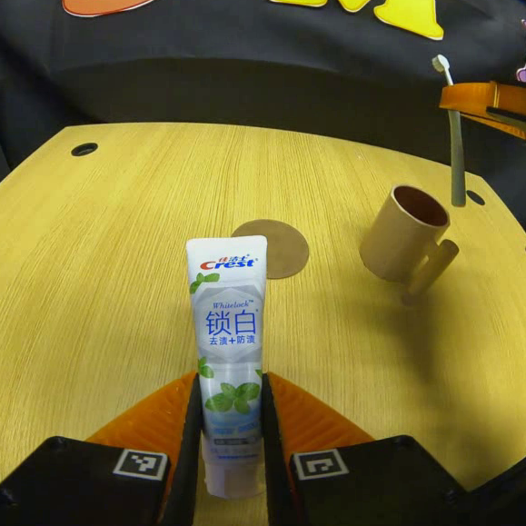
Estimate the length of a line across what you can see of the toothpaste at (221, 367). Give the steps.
Physical span ≈ 2.9 cm
Edges: (197, 367), (262, 367)
Apparent span = 262 − 197 = 65 px
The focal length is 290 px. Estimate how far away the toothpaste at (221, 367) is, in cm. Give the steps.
Distance = focal length × physical span / apparent span = 290 × 2.9 / 65 = 12.9 cm
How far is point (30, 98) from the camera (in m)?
0.452
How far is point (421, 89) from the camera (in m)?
0.411
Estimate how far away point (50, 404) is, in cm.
19.5
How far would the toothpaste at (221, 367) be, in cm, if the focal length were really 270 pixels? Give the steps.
Distance = focal length × physical span / apparent span = 270 × 2.9 / 65 = 12.0 cm
